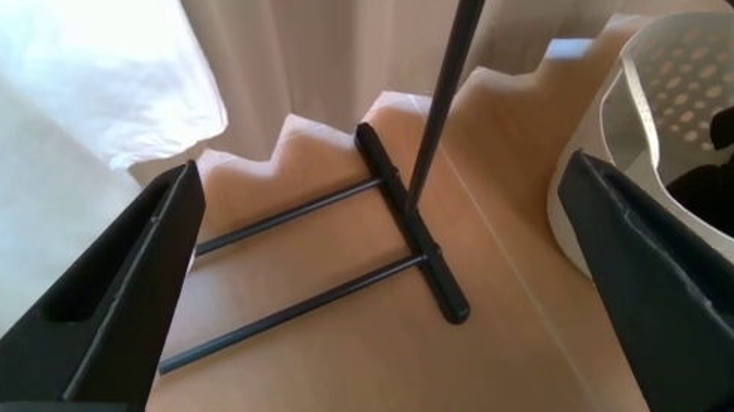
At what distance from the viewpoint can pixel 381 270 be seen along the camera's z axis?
84.3 centimetres

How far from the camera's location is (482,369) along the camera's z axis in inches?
31.05

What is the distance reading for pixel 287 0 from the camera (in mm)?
681

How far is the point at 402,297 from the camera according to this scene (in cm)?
83.7

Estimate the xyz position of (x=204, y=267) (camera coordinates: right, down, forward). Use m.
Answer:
(-0.288, 0.108, 0.845)

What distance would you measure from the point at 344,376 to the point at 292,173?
38.8cm

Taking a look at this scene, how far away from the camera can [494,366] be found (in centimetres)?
79.1

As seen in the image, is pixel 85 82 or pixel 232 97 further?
pixel 232 97

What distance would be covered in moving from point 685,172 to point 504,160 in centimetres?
33.3

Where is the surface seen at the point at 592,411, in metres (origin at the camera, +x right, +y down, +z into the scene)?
(0.345, 0.316, 0.767)

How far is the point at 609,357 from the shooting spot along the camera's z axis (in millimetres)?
807

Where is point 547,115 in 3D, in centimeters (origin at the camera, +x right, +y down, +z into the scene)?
(37.4, -19.0, 103.0)

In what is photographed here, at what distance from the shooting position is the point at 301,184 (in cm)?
93.1

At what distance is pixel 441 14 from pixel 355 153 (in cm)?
30.8

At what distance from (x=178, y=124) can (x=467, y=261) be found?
0.544m

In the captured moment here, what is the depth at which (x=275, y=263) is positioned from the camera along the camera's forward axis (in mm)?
854

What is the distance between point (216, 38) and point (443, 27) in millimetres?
405

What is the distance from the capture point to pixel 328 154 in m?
0.964

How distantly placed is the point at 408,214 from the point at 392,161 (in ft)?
0.468

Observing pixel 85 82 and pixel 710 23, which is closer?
pixel 85 82

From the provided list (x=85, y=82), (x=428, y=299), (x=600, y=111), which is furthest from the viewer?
(x=428, y=299)

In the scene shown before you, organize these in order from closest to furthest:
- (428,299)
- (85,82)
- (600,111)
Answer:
(85,82), (600,111), (428,299)

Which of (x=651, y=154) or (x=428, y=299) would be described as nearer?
(x=651, y=154)
